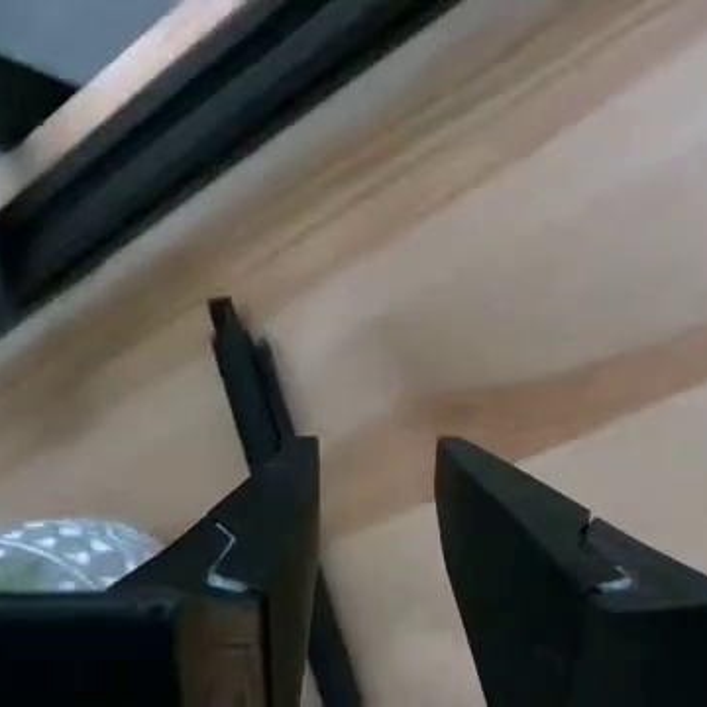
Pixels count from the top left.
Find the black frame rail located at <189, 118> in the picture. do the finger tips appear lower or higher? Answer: Lower.
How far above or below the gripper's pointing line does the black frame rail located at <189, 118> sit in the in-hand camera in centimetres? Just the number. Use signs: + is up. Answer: 5.8
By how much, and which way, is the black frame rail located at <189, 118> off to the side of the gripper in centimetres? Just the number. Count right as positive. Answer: -4.6
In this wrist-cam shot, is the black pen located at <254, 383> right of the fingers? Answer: Nope.
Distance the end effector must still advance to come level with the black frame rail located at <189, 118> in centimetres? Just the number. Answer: 7.3
